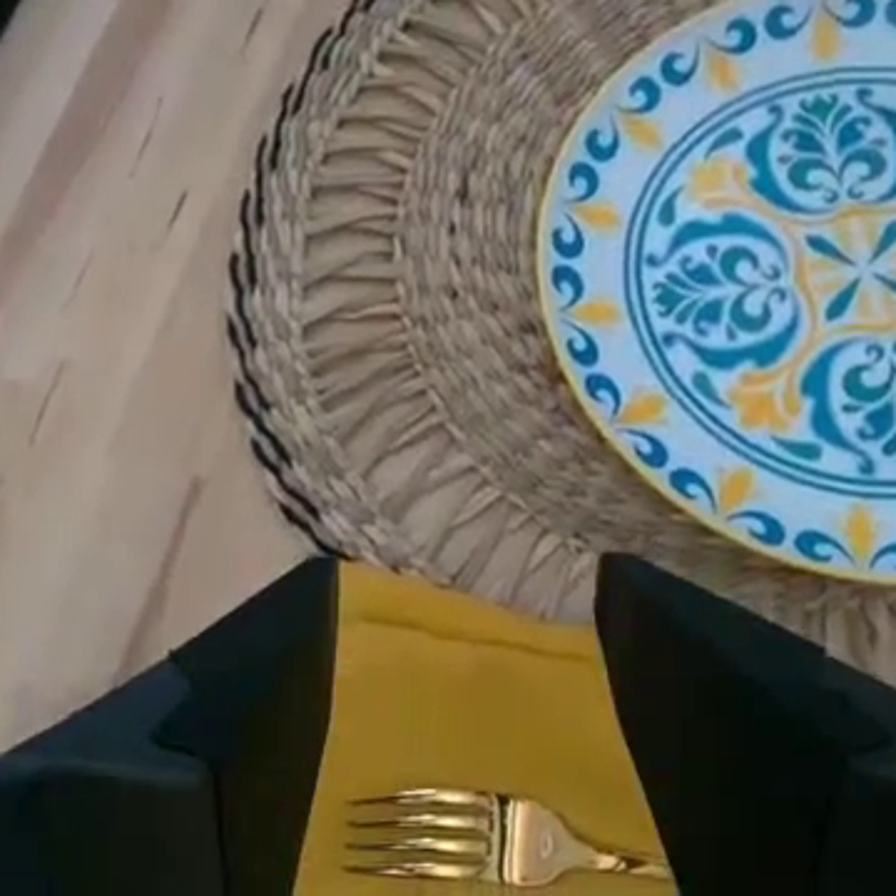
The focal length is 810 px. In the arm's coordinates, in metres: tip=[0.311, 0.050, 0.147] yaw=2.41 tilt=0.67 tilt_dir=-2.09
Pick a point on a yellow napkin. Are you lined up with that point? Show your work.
Yellow napkin: pixel (456, 693)
Going straight down, the gripper lands at: (516, 657)
Offset right in the image ≈ -0.019 m
Offset up in the image ≈ -0.010 m
Image right, in the arm's axes = (cos(yaw), sin(yaw)) = (cos(2.41), sin(2.41)) = (-0.744, 0.668)
Image up, in the arm's axes = (-sin(yaw), cos(yaw)) = (-0.668, -0.744)
Move = offset right × image right + offset up × image up = -0.019 × (-0.744, 0.668) + (-0.010) × (-0.668, -0.744) = (0.021, -0.005) m
Goal = tip + move = (0.311, 0.050) + (0.021, -0.005) = (0.332, 0.045) m
Distance to move = √(0.021² + (-0.005)²) = 0.022 m
Lined up (within 0.02 m)? 0.022 ≥ 0.02, so no
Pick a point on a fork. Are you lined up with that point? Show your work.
Fork: pixel (508, 837)
Going straight down, the gripper lands at: (516, 657)
Offset right in the image ≈ -0.005 m
Offset up in the image ≈ -0.050 m
Image right, in the arm's axes = (cos(yaw), sin(yaw)) = (cos(2.41), sin(2.41)) = (-0.744, 0.668)
Image up, in the arm's axes = (-sin(yaw), cos(yaw)) = (-0.668, -0.744)
Move = offset right × image right + offset up × image up = -0.005 × (-0.744, 0.668) + (-0.050) × (-0.668, -0.744) = (0.037, 0.034) m
Goal = tip + move = (0.311, 0.050) + (0.037, 0.034) = (0.348, 0.084) m
Distance to move = √(0.037² + 0.034²) = 0.050 m
Lined up (within 0.02 m)? 0.050 ≥ 0.02, so no
